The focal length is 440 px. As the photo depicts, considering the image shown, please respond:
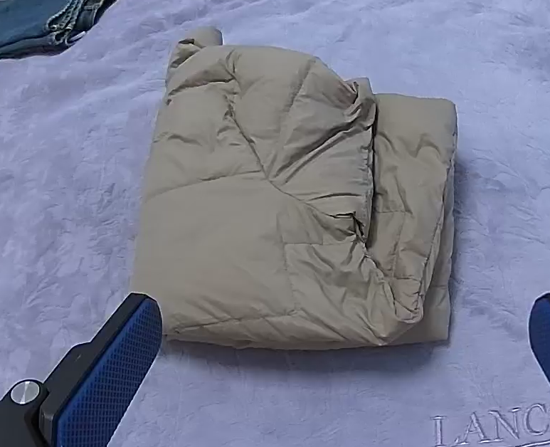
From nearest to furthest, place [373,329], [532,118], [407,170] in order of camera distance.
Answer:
[373,329], [407,170], [532,118]

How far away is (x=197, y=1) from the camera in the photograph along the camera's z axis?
2.267 feet

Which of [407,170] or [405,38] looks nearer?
[407,170]

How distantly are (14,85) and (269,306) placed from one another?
691mm

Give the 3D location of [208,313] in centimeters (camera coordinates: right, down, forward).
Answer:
(-5.2, 6.9, 32.6)

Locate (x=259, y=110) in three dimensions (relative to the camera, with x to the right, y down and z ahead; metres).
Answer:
(-0.015, -0.100, 0.384)

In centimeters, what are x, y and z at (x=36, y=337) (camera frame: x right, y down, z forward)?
(-28.5, 13.9, 45.1)

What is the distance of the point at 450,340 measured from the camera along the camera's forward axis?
34.9 centimetres

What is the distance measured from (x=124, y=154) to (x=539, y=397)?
21.40 inches

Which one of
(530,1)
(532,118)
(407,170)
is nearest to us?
(407,170)

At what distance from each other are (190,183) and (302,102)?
0.123 meters

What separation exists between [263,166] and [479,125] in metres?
0.259

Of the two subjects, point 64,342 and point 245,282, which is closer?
point 245,282

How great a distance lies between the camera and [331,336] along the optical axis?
30.2 cm

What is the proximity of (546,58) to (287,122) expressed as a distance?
1.250 feet

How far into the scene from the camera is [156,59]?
2.086 ft

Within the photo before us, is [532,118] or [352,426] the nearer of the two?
[352,426]

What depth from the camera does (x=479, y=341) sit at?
341 millimetres

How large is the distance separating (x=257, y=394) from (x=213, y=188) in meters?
0.186

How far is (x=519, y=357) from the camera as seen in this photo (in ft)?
1.058

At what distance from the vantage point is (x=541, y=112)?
434 mm

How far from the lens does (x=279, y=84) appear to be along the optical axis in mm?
383

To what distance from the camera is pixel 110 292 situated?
0.465 metres
